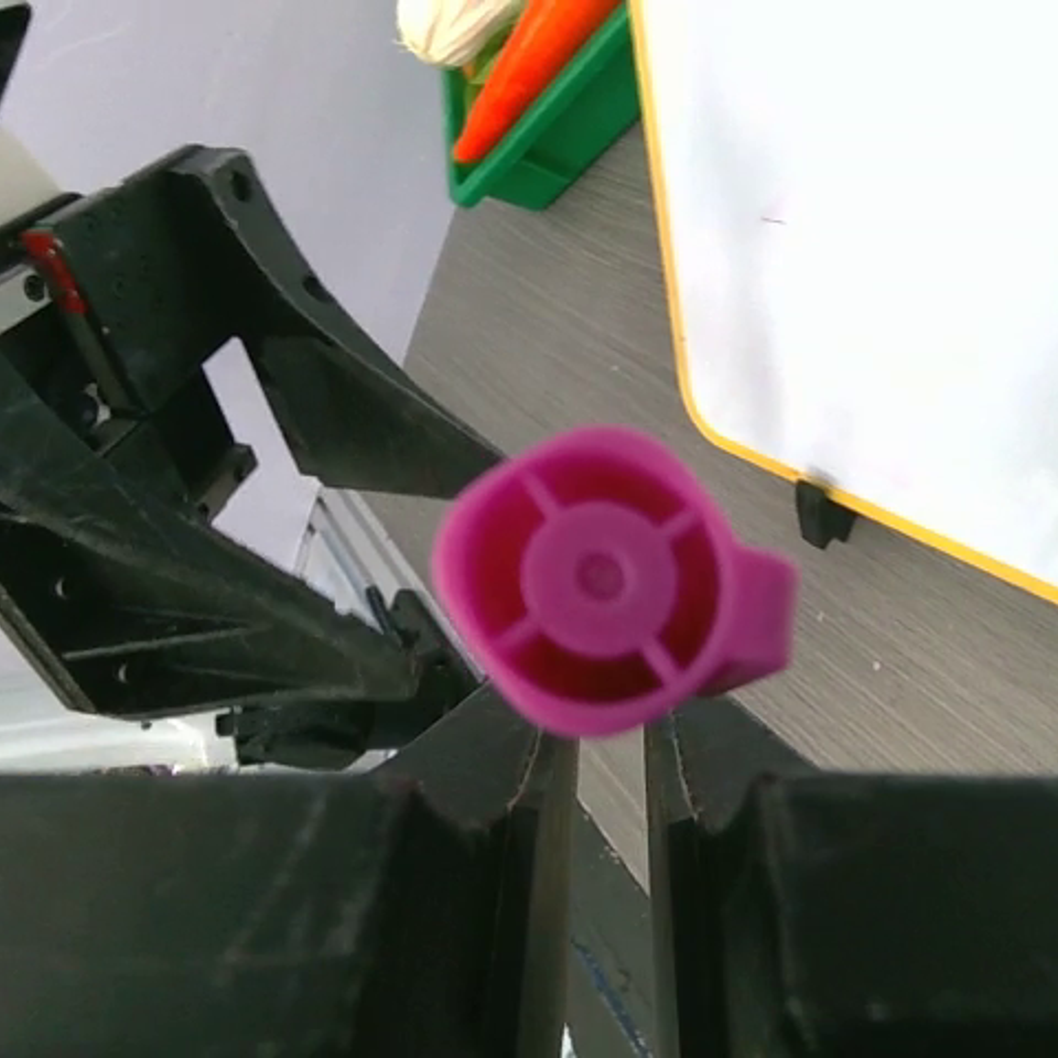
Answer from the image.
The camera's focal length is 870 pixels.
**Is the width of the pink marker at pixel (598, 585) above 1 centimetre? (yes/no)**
yes

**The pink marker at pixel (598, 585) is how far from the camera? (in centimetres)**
6.4 centimetres

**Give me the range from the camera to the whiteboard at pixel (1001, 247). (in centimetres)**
24.4 centimetres

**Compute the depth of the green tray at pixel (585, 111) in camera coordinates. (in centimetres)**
48.8 centimetres

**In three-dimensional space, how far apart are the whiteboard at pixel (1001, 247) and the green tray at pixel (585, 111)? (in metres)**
0.318 metres

